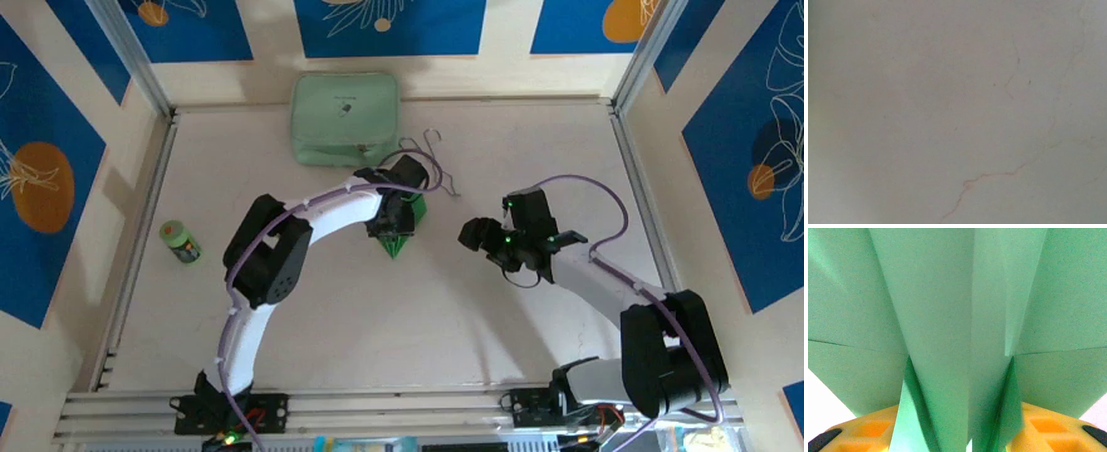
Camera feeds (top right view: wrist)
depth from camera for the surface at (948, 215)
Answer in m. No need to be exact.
0.16
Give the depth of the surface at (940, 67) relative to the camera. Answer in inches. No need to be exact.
6
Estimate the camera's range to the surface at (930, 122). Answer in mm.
165
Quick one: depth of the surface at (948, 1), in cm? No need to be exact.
16
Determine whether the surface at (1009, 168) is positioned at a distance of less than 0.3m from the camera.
Yes.
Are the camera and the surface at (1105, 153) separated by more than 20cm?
No.
